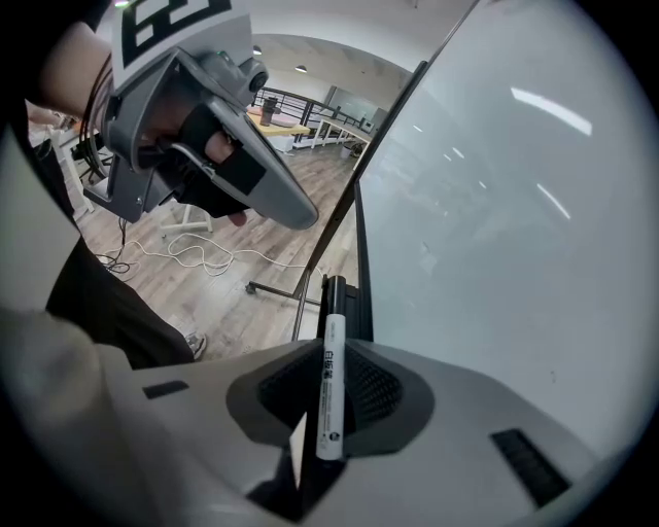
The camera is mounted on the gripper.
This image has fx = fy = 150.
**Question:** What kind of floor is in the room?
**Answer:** Wood-look planks

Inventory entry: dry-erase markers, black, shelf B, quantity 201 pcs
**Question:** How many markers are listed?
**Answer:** The entry lists 201 pcs of black dry-erase markers.

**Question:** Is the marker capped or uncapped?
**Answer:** Capped

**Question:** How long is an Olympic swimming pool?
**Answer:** 50 metres

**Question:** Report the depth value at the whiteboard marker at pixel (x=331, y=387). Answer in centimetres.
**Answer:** Roughly 9.8 cm from the viewpoint.

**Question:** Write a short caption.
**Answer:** A gripper holds a marker beside a whiteboard while another handheld device hovers nearby.

